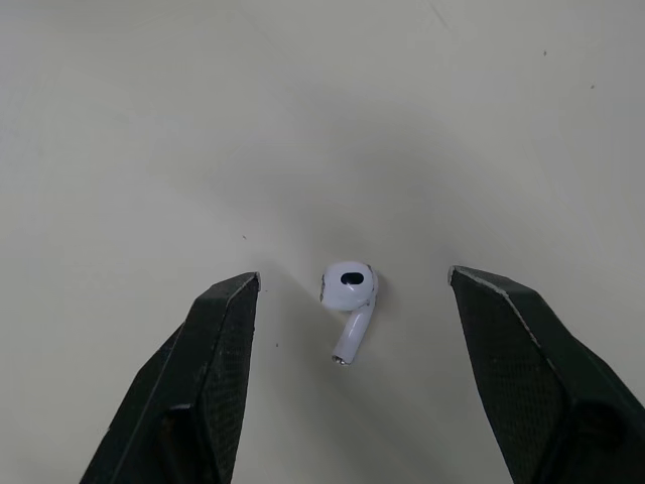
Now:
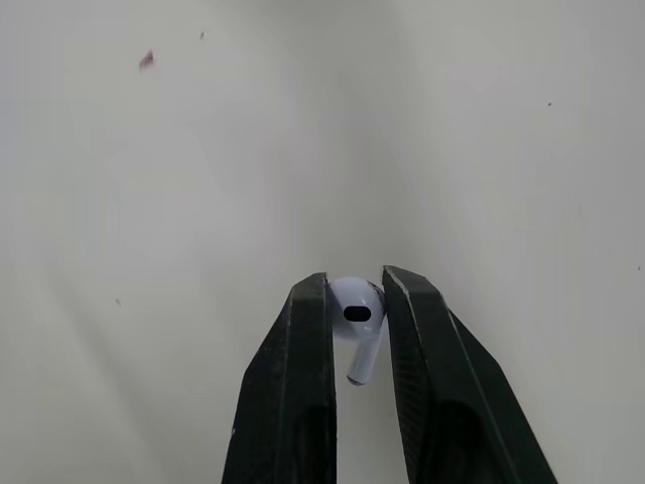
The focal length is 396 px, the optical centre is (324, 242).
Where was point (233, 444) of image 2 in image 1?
on the gripper
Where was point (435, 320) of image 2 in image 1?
on the gripper
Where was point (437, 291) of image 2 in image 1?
on the gripper
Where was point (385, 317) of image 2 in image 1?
on the gripper
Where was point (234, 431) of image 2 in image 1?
on the gripper
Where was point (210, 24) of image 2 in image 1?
out of view
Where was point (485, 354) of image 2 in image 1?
on the gripper
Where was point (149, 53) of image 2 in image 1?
out of view
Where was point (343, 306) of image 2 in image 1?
moved
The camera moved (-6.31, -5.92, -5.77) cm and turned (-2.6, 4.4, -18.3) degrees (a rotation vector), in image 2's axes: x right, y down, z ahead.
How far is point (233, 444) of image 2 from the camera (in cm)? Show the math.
In image 1: it moves with the camera, so can't triangulate
Estimated depth ≈ 5.8 cm
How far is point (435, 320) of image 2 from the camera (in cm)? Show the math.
In image 1: it moves with the camera, so can't triangulate
Estimated depth ≈ 7.2 cm
